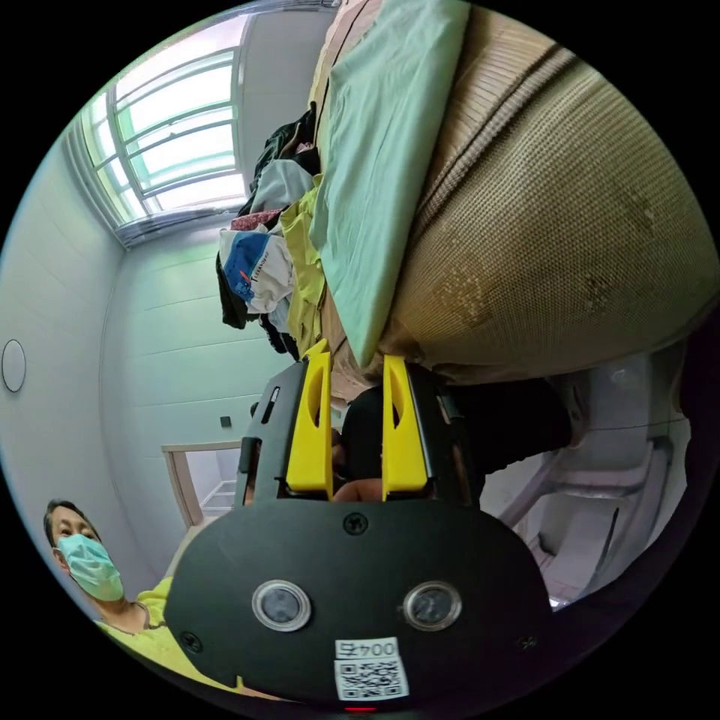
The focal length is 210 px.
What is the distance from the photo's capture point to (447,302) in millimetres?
117

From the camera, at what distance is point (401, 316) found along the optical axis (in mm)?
159

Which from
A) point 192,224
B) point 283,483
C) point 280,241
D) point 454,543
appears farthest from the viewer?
point 192,224

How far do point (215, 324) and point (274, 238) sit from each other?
1.972 meters

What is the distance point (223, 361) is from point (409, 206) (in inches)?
94.90

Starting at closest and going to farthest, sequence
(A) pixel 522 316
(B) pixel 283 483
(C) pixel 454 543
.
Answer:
(C) pixel 454 543 < (B) pixel 283 483 < (A) pixel 522 316

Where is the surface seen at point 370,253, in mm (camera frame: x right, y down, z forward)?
(11, -89, 154)

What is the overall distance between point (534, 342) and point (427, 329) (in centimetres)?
7.5

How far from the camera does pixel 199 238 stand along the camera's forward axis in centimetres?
203.2

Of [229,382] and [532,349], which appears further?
[229,382]

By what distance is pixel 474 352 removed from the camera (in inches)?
5.58

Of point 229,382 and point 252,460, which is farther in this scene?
point 229,382

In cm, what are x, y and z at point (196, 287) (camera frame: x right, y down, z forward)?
(-194.2, -94.6, 200.0)

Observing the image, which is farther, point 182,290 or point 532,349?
point 182,290

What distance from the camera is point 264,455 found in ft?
0.220

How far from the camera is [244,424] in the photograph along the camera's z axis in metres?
1.961

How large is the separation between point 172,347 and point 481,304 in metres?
2.812

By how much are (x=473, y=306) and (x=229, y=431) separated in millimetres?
2412

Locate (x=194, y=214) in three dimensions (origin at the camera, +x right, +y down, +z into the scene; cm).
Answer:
(-209.8, -195.2, 177.3)

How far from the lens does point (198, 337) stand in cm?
195.7

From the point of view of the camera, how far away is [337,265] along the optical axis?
262mm

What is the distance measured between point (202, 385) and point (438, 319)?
8.172 ft

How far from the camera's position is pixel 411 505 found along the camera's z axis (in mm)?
48
